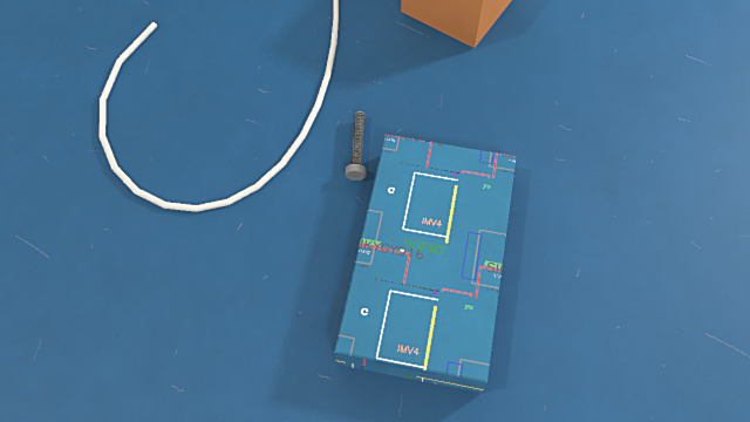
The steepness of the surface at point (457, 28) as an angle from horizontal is 90 deg.
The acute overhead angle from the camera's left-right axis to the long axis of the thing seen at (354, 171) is 87 deg.
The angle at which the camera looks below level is 62 deg.
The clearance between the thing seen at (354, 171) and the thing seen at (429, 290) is 0.3 in.
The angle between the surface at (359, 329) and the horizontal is 0 deg.
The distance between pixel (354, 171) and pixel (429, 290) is 3.2 in.
